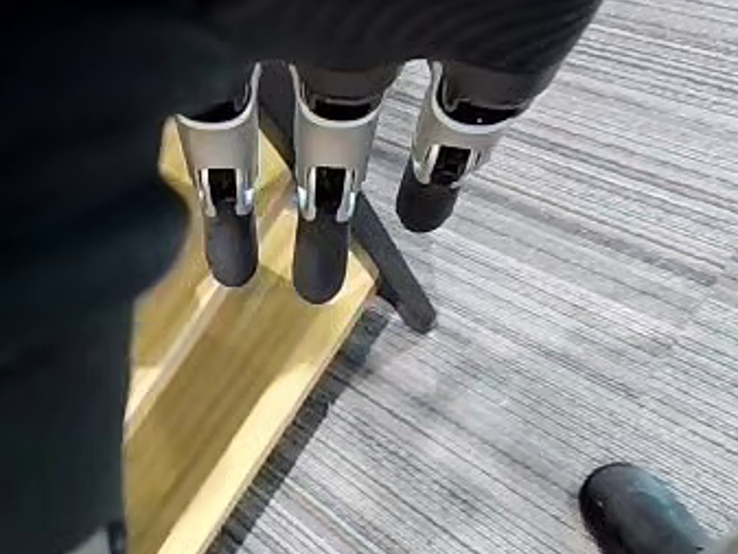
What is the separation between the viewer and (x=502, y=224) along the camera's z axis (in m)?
0.662

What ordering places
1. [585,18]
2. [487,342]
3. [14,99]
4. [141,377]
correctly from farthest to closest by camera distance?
[487,342], [141,377], [585,18], [14,99]

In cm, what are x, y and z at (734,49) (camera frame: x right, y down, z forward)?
(32.5, -20.4, 66.0)

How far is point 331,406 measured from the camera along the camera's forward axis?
64.5 cm

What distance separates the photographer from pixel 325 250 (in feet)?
0.542

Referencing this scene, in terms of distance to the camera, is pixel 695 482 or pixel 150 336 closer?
pixel 150 336

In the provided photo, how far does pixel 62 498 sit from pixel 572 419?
0.565 metres

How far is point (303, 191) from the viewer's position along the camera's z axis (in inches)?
6.04

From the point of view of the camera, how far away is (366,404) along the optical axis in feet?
2.081

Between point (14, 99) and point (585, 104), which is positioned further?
point (585, 104)

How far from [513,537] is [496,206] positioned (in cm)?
30.6

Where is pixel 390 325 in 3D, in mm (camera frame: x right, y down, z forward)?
(20, 49, 658)

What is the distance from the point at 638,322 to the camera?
0.589 metres

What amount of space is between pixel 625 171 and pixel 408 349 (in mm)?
253

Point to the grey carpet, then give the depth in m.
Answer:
[644,224], 0.621 m

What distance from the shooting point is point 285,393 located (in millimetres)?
551

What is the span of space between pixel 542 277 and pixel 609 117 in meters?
0.171

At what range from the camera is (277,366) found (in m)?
0.562
